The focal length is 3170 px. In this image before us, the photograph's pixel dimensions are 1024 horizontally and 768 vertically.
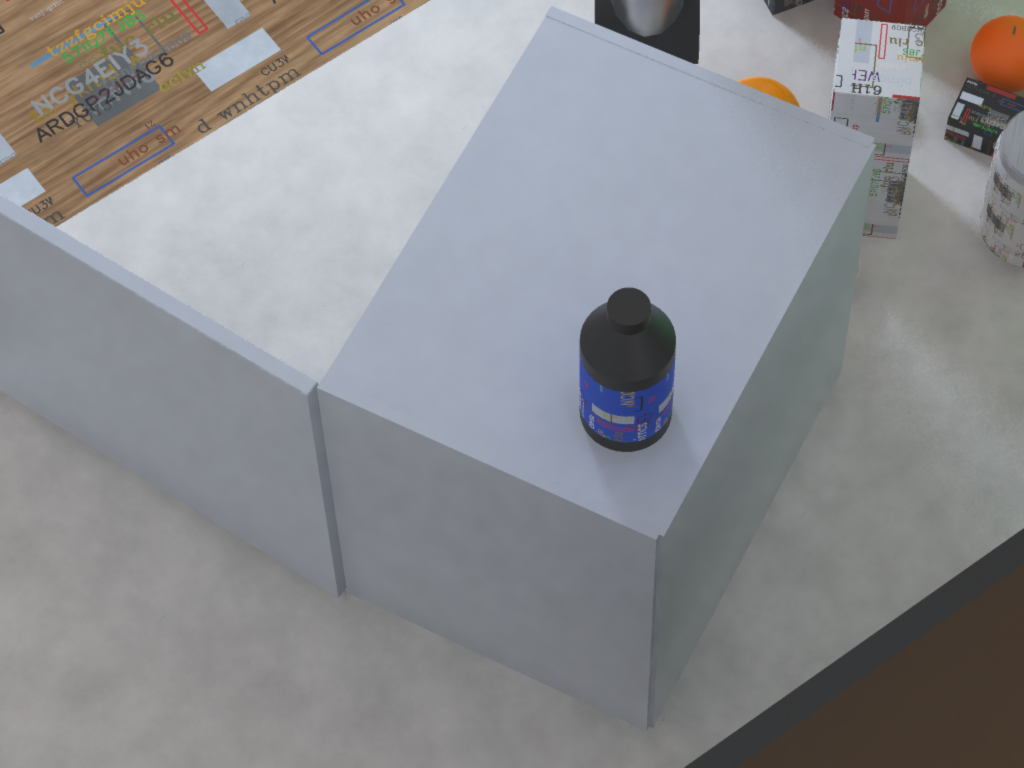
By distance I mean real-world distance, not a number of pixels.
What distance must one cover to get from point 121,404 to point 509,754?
0.418 meters

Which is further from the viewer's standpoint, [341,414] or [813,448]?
[813,448]

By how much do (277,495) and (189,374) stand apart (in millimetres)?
145

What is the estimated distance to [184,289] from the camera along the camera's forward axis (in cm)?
274.0

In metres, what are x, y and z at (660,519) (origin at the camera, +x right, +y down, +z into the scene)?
(0.105, 0.096, 2.236)

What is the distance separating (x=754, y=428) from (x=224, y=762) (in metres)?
0.509

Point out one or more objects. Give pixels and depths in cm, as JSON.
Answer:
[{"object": "bottle", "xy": [627, 372], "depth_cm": 216.8}]

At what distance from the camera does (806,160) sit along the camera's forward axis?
2.378 meters

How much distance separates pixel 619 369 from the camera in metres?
2.167

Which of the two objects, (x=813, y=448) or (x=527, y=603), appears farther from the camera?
(x=813, y=448)

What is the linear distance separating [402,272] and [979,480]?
0.581m

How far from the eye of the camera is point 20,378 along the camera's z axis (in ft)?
8.647

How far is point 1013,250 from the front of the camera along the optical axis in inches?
106.77

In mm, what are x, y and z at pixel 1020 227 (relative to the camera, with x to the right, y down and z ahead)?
(430, -132, 2678)

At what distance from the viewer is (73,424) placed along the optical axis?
2.647 metres

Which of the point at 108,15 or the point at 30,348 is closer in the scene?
the point at 30,348

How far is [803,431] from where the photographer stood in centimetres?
263.2

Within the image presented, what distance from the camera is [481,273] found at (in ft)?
7.663
